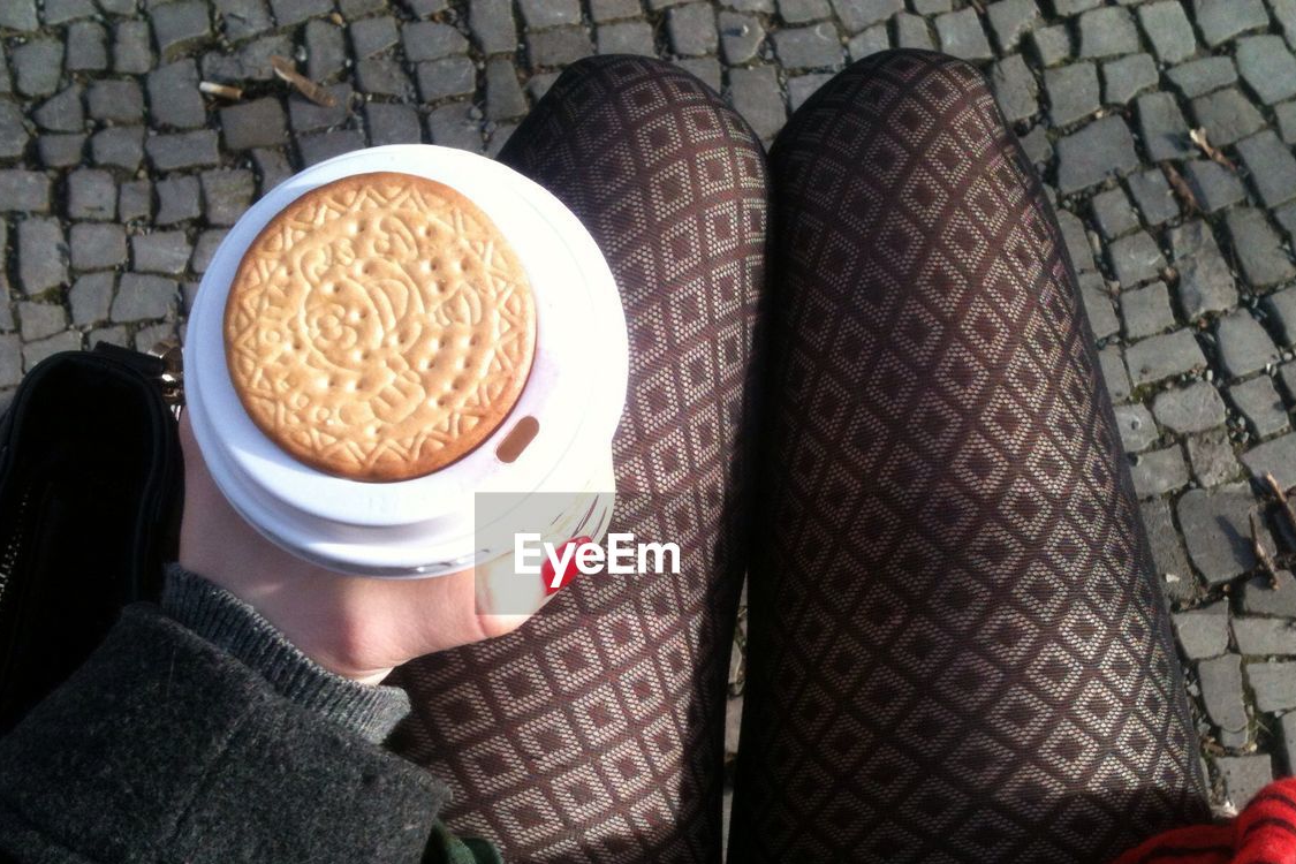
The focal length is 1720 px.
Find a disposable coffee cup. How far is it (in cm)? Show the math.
Location: (502, 464)
Endpoints: (233, 505), (622, 310)
Apparent size = sqrt((622 - 233)^2 + (505 - 310)^2) = 435 px
Actual size ≈ 9.5 cm
Depth = focal length * actual size / apparent size = 1720 * 9.5 / 435 = 37.6 cm
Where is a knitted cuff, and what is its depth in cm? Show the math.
Location: (278, 654)
Endpoints: (165, 584), (392, 726)
Apparent size = sqrt((392 - 165)^2 + (726 - 584)^2) = 268 px
Actual size ≈ 6.3 cm
Depth = focal length * actual size / apparent size = 1720 * 6.3 / 268 = 40.4 cm
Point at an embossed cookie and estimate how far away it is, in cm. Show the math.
Location: (380, 326)
Endpoints: (239, 394), (520, 264)
Apparent size = sqrt((520 - 239)^2 + (394 - 264)^2) = 310 px
Actual size ≈ 6.7 cm
Depth = focal length * actual size / apparent size = 1720 * 6.7 / 310 = 37.2 cm
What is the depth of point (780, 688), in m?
0.533
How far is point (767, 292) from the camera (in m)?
0.557
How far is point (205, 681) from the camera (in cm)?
39.5
